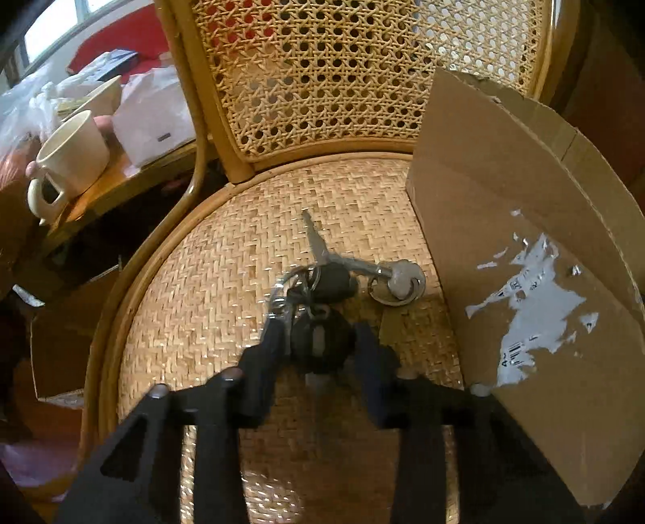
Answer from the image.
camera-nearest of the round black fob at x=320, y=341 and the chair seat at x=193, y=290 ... The round black fob.
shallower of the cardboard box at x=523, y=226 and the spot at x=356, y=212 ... The cardboard box at x=523, y=226.
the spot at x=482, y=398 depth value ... 6 cm.
